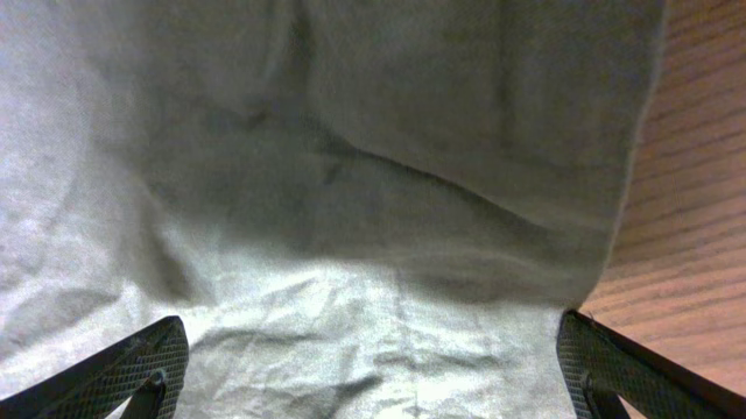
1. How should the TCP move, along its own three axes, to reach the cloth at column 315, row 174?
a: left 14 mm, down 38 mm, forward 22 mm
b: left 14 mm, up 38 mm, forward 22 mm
b
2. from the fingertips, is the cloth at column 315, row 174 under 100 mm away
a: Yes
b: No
a
